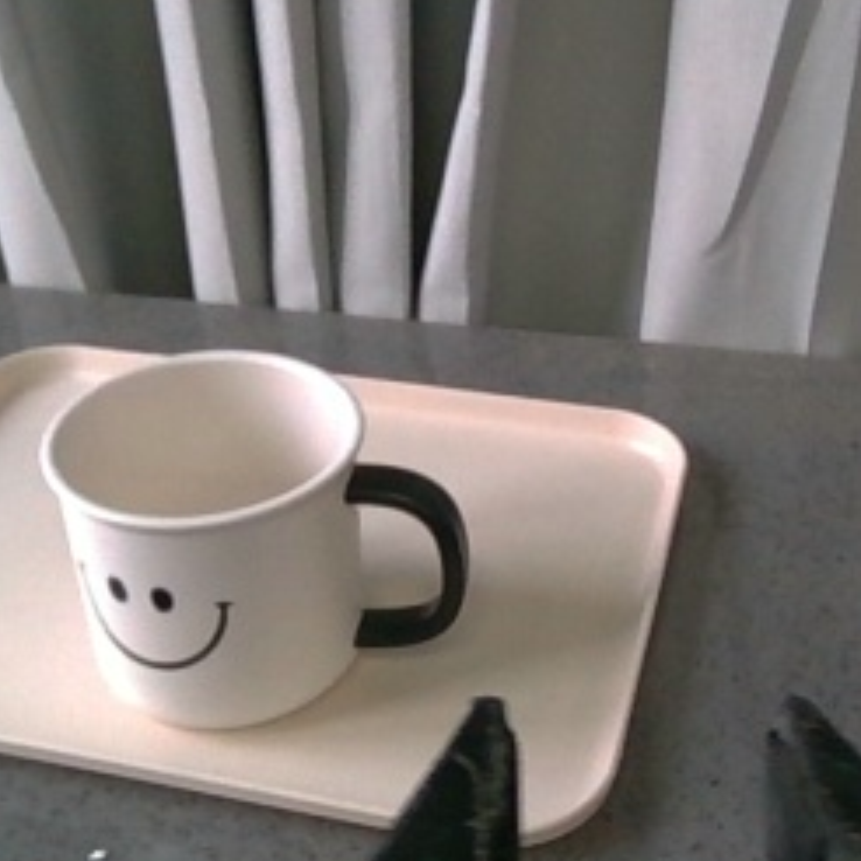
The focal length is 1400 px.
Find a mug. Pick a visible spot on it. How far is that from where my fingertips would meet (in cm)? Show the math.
Where the fingertips would meet: at (639, 739), depth ≈ 10.0 cm
Mug: at (204, 470), depth ≈ 46.4 cm
Forward = object depth - fingertip depth = 46.4 - 10.0 = 36.4 cm
Right of the fingertips ≈ -11.6 cm
Down from the fingertips ≈ -0.8 cm
Distance = √(forward² + right² + down²) = √(36.4² + (-11.6)² + (-0.8)²) = 38.2 cm
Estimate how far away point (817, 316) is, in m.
0.610
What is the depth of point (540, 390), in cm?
60.4
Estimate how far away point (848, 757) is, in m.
0.091
